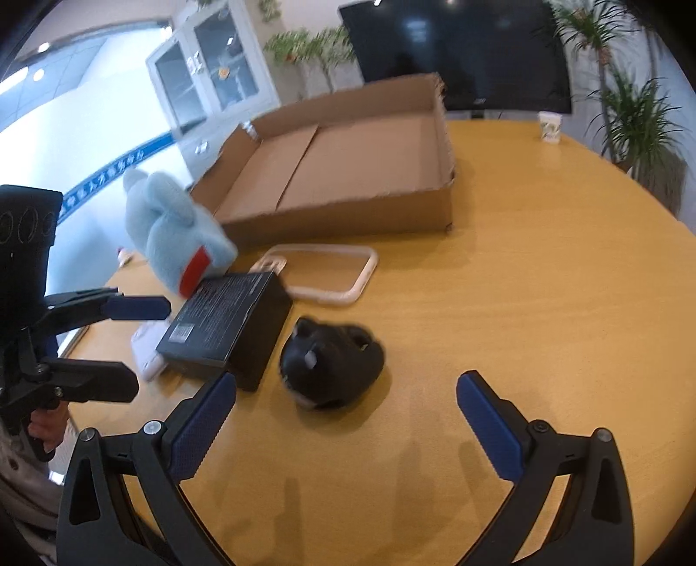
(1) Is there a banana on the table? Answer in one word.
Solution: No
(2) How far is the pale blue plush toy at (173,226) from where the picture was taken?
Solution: 24.5 cm
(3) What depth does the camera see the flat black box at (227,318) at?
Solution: 20.5 cm
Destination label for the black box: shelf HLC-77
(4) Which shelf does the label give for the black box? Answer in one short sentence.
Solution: The black box should go to shelf HLC-77.
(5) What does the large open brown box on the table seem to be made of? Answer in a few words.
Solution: Corrugated cardboard
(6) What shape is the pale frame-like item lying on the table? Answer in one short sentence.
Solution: It is a rectangle with rounded corners.
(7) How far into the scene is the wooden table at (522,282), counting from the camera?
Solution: 20.7 cm
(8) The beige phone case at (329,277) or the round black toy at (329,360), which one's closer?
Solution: the round black toy
